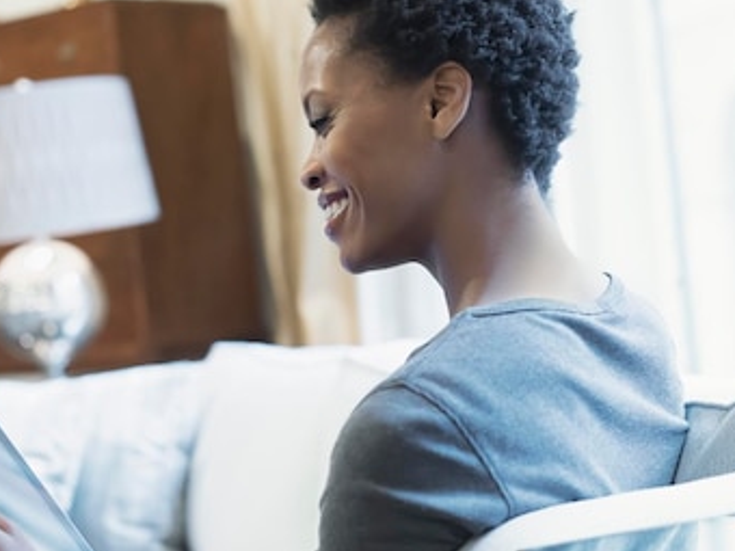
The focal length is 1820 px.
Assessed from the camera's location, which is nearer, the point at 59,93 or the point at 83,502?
the point at 83,502

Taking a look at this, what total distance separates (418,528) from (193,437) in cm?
170

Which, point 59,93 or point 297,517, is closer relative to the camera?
point 297,517

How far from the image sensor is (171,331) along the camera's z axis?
3.78 m

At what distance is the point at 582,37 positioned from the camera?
2.82m

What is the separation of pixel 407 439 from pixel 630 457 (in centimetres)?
29

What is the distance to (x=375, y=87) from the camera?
4.56 ft

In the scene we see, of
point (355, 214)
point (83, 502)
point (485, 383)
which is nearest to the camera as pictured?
point (485, 383)

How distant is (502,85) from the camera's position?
1.38 m

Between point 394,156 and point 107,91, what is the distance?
6.59 feet

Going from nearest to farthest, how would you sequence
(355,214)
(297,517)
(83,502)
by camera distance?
(355,214), (297,517), (83,502)

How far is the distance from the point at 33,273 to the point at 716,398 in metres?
2.10

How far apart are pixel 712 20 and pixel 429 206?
67.7 inches

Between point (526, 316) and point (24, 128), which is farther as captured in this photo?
point (24, 128)

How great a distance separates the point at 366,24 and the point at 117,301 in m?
2.45

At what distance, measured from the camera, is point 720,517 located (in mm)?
1198

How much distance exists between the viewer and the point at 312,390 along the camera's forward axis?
2.43 meters

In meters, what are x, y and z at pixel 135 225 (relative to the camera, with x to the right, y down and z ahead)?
(-0.47, -0.10, 3.72)

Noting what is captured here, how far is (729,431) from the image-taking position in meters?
1.41

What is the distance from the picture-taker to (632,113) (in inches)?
111

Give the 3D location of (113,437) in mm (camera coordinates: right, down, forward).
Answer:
(-385, 246, 2780)

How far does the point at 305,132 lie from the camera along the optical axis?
366cm

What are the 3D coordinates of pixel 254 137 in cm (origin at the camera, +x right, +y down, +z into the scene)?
(-25, -30, 401)
